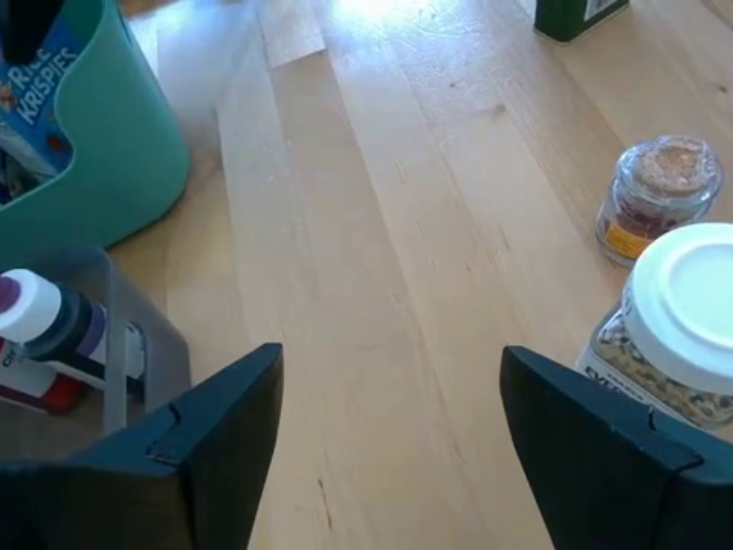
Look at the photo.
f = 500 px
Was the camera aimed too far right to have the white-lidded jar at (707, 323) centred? no
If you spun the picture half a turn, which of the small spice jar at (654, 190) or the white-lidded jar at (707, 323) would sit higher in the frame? the white-lidded jar
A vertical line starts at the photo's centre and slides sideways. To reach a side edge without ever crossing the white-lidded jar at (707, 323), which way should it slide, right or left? left
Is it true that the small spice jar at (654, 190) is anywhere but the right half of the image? no
